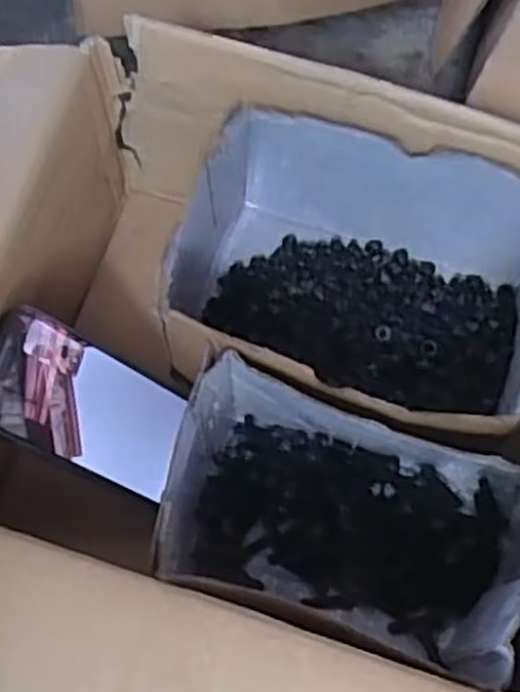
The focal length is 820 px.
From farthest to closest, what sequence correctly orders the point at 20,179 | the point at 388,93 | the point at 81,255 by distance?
the point at 81,255 > the point at 388,93 > the point at 20,179

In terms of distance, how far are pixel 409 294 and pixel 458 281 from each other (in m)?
0.04

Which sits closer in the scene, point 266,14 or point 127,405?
point 127,405

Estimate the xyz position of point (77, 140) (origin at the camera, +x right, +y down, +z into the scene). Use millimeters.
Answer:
(-108, -119, 490)

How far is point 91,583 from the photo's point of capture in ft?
1.11

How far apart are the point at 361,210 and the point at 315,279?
0.05 m

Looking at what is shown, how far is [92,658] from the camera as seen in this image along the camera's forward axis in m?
0.33

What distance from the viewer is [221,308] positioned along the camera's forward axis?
0.53 metres

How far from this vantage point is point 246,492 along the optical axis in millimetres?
488

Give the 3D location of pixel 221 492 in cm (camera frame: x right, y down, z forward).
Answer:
(-2.4, 8.8, 48.6)

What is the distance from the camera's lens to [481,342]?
0.53m

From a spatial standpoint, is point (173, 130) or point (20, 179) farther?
point (173, 130)

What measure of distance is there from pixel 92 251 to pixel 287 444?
182mm

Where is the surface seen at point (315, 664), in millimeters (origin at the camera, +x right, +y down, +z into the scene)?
(23, 131, 328)

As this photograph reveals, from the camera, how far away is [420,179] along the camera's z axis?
502 millimetres

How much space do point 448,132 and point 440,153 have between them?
0.037ft

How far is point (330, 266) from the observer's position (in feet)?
1.79

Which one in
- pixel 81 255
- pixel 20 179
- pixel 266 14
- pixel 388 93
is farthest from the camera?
pixel 266 14

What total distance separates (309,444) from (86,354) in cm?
14.5

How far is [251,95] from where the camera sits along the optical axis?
503 mm

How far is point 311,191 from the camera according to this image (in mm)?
538

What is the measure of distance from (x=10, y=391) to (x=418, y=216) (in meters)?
0.27
